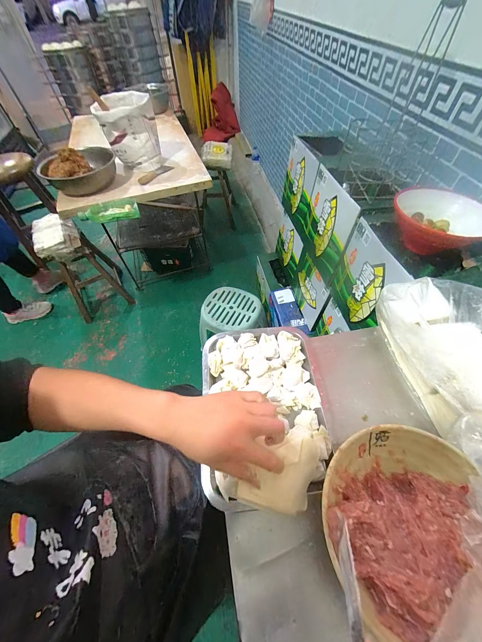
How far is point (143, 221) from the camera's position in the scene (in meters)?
1.575

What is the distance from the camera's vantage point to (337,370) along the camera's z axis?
0.412 metres

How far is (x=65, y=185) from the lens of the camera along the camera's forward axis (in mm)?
923

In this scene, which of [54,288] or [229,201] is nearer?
[54,288]

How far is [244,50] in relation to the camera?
188.9 centimetres

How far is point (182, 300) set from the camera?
160.3 cm

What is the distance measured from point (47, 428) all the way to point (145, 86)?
102.89 inches

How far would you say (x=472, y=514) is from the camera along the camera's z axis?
0.248m

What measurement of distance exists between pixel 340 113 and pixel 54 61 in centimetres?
198.3

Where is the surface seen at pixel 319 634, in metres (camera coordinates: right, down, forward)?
(0.080, 0.318, 0.246)

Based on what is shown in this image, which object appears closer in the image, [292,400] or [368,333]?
[292,400]

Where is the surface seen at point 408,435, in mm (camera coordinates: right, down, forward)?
(204, 140, 295)

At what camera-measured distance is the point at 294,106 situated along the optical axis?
1246mm

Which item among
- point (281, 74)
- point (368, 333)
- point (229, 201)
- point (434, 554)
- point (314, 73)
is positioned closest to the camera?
point (434, 554)

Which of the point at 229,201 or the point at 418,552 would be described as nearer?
the point at 418,552

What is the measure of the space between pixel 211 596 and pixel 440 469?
378 mm

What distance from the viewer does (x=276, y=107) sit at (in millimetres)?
1604

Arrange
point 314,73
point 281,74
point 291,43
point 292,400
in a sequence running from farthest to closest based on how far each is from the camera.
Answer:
point 281,74 → point 291,43 → point 314,73 → point 292,400

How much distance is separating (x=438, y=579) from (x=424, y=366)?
20.8 centimetres

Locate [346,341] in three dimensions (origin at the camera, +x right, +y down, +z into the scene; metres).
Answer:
(0.190, 0.037, 0.438)

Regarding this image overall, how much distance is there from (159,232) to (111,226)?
0.352 metres

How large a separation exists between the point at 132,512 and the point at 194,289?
142.2 cm

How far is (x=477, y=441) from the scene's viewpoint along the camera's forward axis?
0.848 feet
